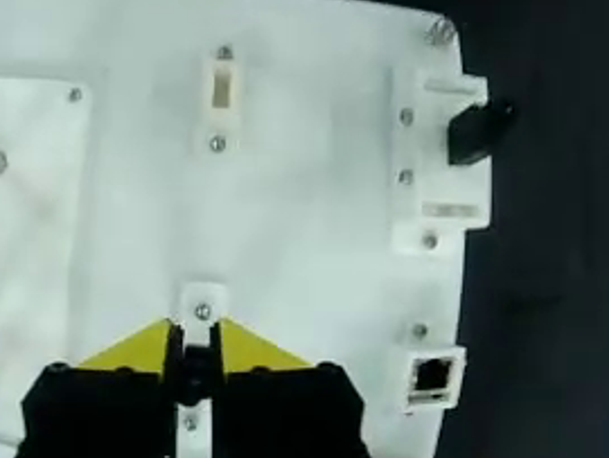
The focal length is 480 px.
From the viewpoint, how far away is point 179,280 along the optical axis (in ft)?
0.51

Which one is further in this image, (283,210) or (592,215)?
(592,215)

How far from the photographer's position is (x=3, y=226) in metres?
0.14

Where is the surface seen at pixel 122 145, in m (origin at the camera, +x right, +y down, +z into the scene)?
(-0.061, -0.028, 0.151)

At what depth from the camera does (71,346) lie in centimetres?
14.6

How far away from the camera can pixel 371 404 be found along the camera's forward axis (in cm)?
16.9

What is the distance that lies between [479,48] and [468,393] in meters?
0.14

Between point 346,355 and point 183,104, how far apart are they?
4.12 inches

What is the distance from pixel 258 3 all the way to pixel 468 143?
91mm

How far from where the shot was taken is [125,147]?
0.495ft

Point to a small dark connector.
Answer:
[192,353]

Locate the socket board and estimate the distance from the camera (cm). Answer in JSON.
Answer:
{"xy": [107, 143], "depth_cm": 15.0}

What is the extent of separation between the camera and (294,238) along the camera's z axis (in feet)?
0.54

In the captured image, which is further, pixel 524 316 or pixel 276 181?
pixel 524 316

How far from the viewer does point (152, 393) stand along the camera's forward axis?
75mm

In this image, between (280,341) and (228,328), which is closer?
(228,328)

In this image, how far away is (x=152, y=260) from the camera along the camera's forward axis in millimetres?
153

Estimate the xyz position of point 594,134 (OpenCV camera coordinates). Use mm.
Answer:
(147, -39, 204)

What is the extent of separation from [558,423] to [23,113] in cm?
26.6
